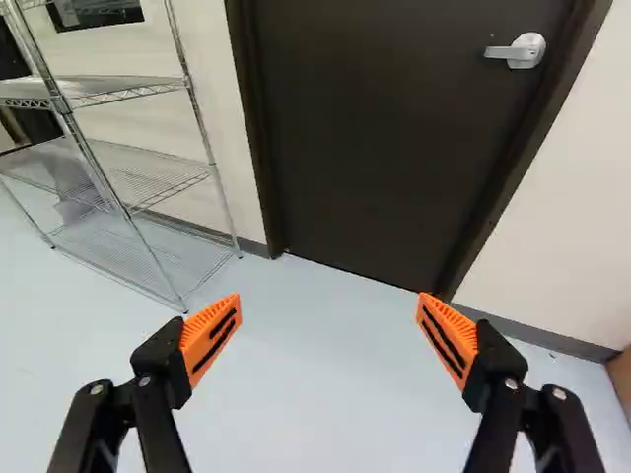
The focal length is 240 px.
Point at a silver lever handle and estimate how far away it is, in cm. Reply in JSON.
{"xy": [517, 50], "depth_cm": 58.6}
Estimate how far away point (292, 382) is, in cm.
89.3
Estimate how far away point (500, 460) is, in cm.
7.6
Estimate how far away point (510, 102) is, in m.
0.677
